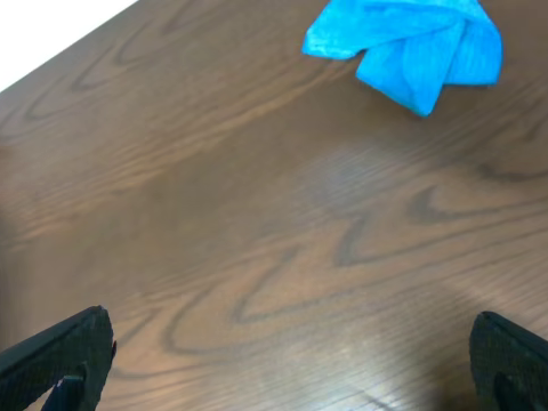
point (83, 53) camera range: 66.1 centimetres.
point (18, 208)/point (369, 284) closer to camera: Point (369, 284).
d(point (94, 175), point (270, 381)): 39.5 centimetres.
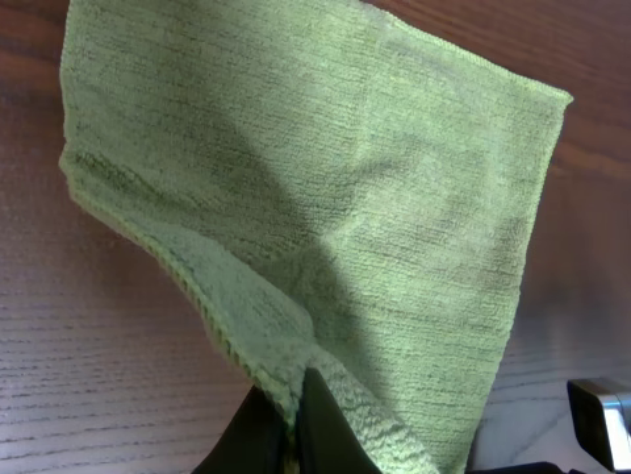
point (518, 28) camera range: 30.8 centimetres.
point (393, 121)/point (142, 267) closer to camera: Point (142, 267).
d(point (518, 28), point (333, 195)): 21.0 centimetres.
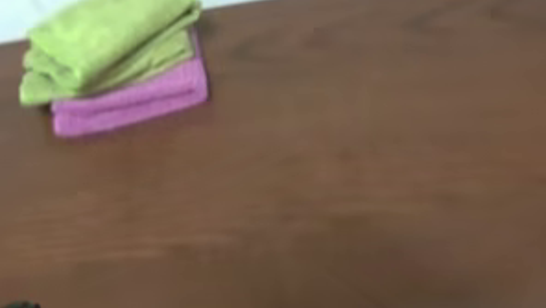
point (530, 299) camera range: 40.9 centimetres.
point (124, 139)/point (189, 260) closer to camera: Point (189, 260).
d(point (124, 176), point (124, 139)): 5.1 centimetres.
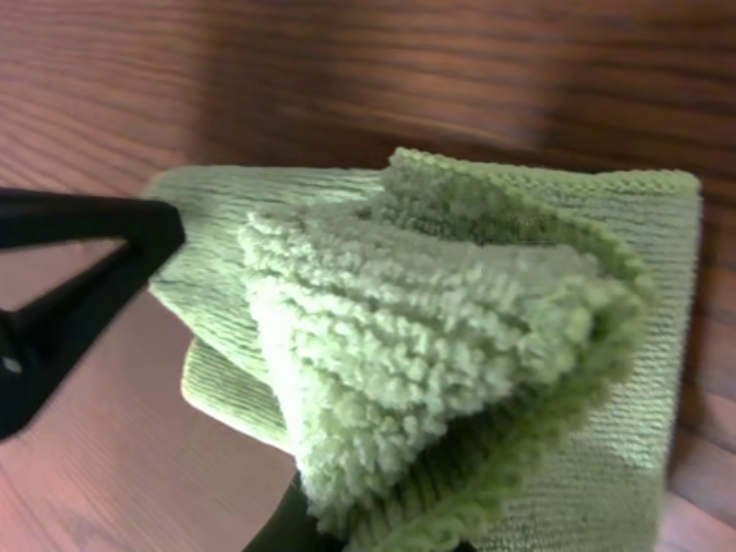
point (269, 92) camera range: 18.2 centimetres.
point (198, 57)/point (57, 32) closer to camera: Point (198, 57).
d(point (655, 180), point (126, 388)): 27.4 centimetres.
